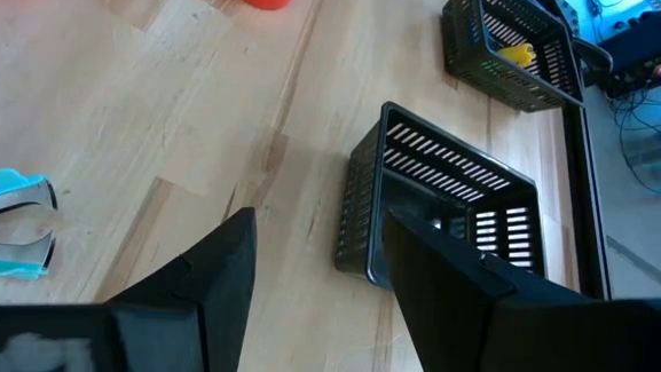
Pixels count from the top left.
With 12 o'clock as straight ahead, which is closer to the direction of the teal staple remover for a viewer in front of the camera looking back at it: 9 o'clock or 3 o'clock? 3 o'clock.
Scanning the photo from its right edge to its left, does the centre come before or after the teal staple remover? Before.
